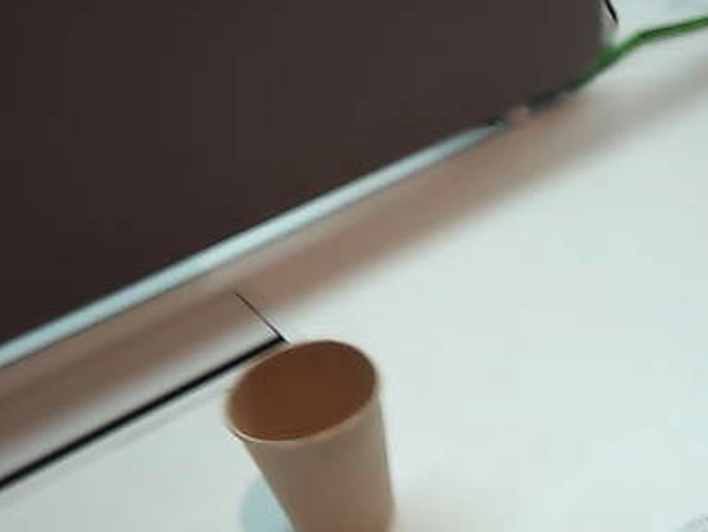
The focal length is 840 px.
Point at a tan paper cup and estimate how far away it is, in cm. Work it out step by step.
Location: (301, 412)
Endpoints: (274, 354), (385, 527)
Apparent span = √((385 − 274)² + (527 − 354)²) = 206 px
Actual span ≈ 10.3 cm
Depth = focal length × actual span / apparent span = 840 × 10.3 / 206 = 42.0 cm
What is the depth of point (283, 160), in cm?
65.8
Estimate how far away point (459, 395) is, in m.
0.504
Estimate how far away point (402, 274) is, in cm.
62.5
